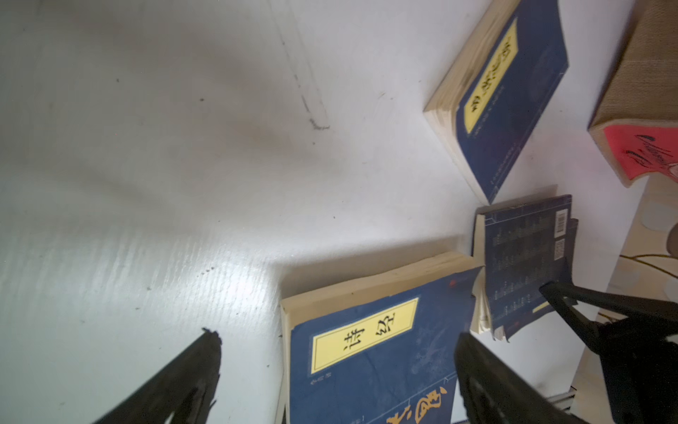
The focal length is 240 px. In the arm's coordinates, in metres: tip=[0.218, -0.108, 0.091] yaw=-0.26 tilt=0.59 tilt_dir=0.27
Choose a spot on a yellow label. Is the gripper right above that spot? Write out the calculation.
Yellow label: at (347, 340)
Spot straight below the gripper: (280, 268)
Offset right in the picture ≈ 0.038 m
Offset up in the picture ≈ -0.048 m
Picture right, in the arm's axes = (cos(yaw), sin(yaw)) = (cos(-0.26), sin(-0.26)) = (0.966, -0.257)
Picture up, in the arm's axes = (-sin(yaw), cos(yaw)) = (0.257, 0.966)
Move = offset right × picture right + offset up × picture up = 0.038 × (0.966, -0.257) + (-0.048) × (0.257, 0.966) = (0.024, -0.056) m
Goal = tip + move = (0.218, -0.108) + (0.024, -0.056) = (0.242, -0.164) m
Distance to move = √(0.024² + (-0.056)²) = 0.061 m
Lined up (within 0.02 m)? 0.061 ≥ 0.02, so no
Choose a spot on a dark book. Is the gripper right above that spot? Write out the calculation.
Dark book: at (493, 94)
Spot straight below the gripper: (280, 268)
Offset right in the picture ≈ 0.192 m
Offset up in the picture ≈ 0.123 m
Picture right, in the arm's axes = (cos(yaw), sin(yaw)) = (cos(-0.26), sin(-0.26)) = (0.966, -0.257)
Picture up, in the arm's axes = (-sin(yaw), cos(yaw)) = (0.257, 0.966)
Move = offset right × picture right + offset up × picture up = 0.192 × (0.966, -0.257) + 0.123 × (0.257, 0.966) = (0.217, 0.069) m
Goal = tip + move = (0.218, -0.108) + (0.217, 0.069) = (0.435, -0.039) m
Distance to move = √(0.217² + 0.069²) = 0.228 m
Lined up (within 0.02 m)? 0.228 ≥ 0.02, so no
